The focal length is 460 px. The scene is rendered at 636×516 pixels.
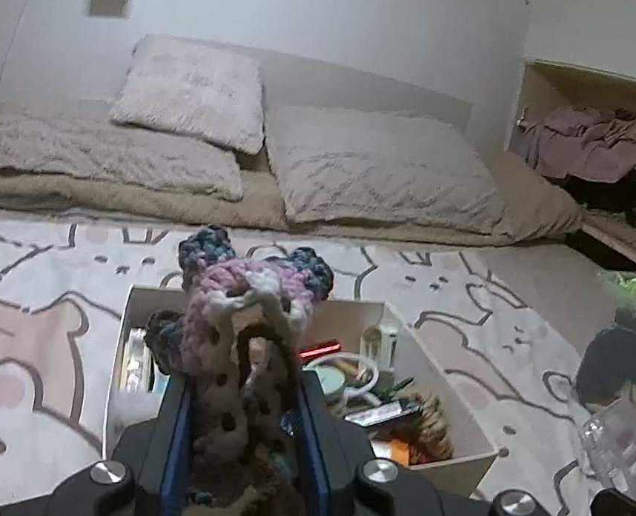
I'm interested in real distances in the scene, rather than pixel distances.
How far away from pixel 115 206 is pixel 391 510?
93.8 cm

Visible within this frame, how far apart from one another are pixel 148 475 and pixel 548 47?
185.7 cm

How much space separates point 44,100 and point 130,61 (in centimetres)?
29.0

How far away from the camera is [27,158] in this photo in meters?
0.792

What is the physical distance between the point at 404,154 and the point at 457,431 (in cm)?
94.6

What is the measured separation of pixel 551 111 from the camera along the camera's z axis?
165.8cm

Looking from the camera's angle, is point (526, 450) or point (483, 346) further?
point (483, 346)

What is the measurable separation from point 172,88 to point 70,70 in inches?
15.56

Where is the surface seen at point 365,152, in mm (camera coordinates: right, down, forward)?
(127, -272, 1165)

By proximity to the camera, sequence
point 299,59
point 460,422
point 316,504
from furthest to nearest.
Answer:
point 299,59 → point 460,422 → point 316,504

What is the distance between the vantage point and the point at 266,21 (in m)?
1.246

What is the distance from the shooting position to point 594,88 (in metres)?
1.507

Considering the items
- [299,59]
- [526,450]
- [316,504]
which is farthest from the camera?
[299,59]

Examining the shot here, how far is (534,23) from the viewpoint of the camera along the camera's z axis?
1.492 metres

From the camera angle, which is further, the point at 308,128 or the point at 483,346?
the point at 308,128

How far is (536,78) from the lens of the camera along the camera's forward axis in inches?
63.00

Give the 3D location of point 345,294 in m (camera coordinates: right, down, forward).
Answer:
(0.049, 0.064, 0.809)

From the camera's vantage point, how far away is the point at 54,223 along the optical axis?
2.523ft

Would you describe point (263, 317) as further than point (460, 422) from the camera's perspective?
No

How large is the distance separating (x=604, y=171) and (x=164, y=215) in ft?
4.357

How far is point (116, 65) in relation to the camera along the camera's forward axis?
1.158m

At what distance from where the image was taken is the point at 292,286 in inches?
4.63

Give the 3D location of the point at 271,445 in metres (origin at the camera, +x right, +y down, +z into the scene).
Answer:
(-0.011, 0.048, 0.110)
